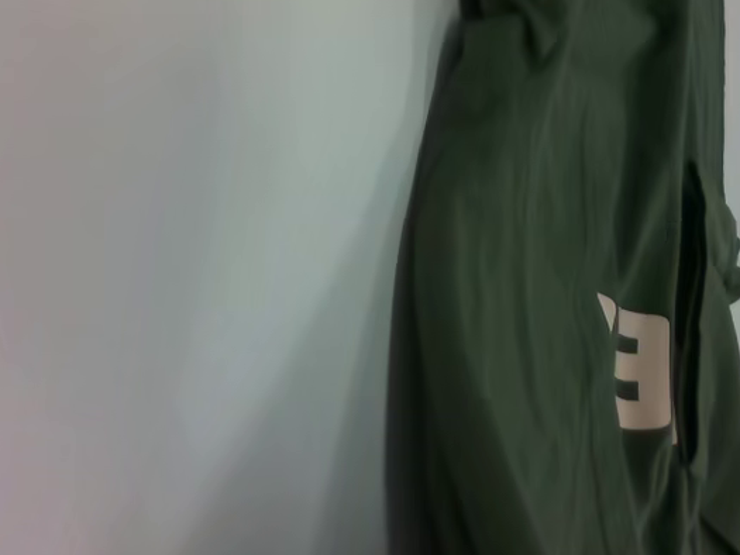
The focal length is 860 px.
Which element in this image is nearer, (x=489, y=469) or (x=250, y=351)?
(x=250, y=351)

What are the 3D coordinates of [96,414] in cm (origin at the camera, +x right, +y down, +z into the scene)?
(-4.3, 2.2, 13.6)

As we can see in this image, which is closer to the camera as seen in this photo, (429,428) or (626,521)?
(429,428)

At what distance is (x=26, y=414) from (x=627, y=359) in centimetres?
30.9

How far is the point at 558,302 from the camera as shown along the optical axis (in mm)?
300

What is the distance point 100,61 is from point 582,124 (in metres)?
0.221

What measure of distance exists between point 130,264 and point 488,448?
0.102 meters

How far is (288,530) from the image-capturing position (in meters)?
0.176

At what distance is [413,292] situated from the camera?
8.69 inches

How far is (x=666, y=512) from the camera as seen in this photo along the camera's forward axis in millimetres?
393

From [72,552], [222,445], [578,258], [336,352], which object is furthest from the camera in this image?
[578,258]

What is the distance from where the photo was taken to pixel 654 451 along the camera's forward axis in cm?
37.3

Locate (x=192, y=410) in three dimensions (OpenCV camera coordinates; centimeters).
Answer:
(-3.2, 2.4, 15.5)

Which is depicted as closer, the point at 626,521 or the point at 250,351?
the point at 250,351

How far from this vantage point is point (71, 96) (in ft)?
0.449

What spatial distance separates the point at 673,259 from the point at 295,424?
0.274m

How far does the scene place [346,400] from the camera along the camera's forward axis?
0.646 ft

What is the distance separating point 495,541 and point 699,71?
45.4cm

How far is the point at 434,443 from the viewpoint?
209mm

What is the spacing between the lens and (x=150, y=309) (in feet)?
0.484

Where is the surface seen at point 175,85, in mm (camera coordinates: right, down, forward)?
(-35, -35, 157)

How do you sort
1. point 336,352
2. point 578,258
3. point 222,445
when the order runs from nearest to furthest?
point 222,445
point 336,352
point 578,258

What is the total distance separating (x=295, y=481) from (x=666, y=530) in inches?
10.70
